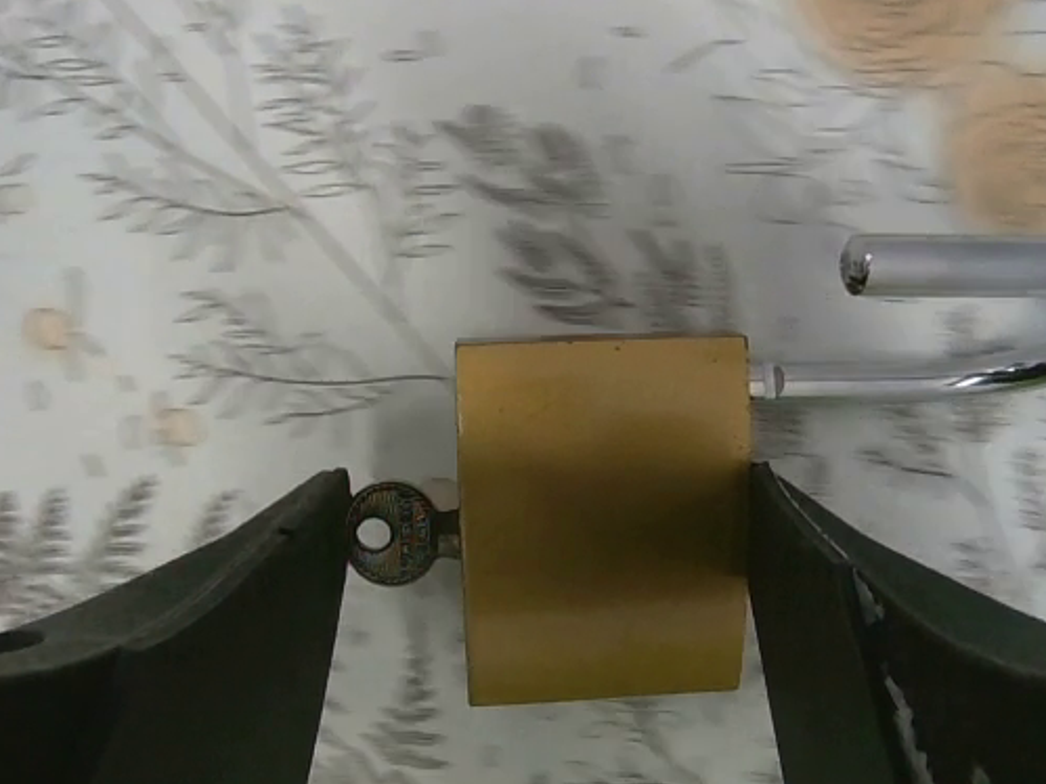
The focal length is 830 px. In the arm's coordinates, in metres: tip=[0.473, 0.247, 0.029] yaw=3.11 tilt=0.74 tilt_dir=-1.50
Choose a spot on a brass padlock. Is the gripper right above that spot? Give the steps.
Brass padlock: pixel (596, 527)
Where the gripper would land: (550, 490)
Offset right in the picture ≈ 0.009 m
Offset up in the picture ≈ -0.005 m
Picture right, in the arm's axes = (cos(yaw), sin(yaw)) = (cos(3.11), sin(3.11)) = (-1.000, 0.032)
Picture up, in the arm's axes = (-sin(yaw), cos(yaw)) = (-0.032, -1.000)
Move = offset right × picture right + offset up × picture up = 0.009 × (-1.000, 0.032) + (-0.005) × (-0.032, -1.000) = (-0.009, 0.005) m
New position = tip + move = (0.473, 0.247) + (-0.009, 0.005) = (0.464, 0.252) m
Distance to move = √((-0.009)² + 0.005²) = 0.010 m
Lined up (within 0.02 m)? 0.010 < 0.02, so yes
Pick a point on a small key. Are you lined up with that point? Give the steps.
Small key: pixel (424, 533)
Where the gripper would land: (550, 490)
Offset right in the picture ≈ -0.022 m
Offset up in the picture ≈ -0.008 m
Picture right, in the arm's axes = (cos(yaw), sin(yaw)) = (cos(3.11), sin(3.11)) = (-1.000, 0.032)
Picture up, in the arm's axes = (-sin(yaw), cos(yaw)) = (-0.032, -1.000)
Move = offset right × picture right + offset up × picture up = -0.022 × (-1.000, 0.032) + (-0.008) × (-0.032, -1.000) = (0.022, 0.007) m
New position = tip + move = (0.473, 0.247) + (0.022, 0.007) = (0.495, 0.254) m
Distance to move = √(0.022² + 0.007²) = 0.023 m
Lined up (within 0.02 m)? 0.023 ≥ 0.02, so no
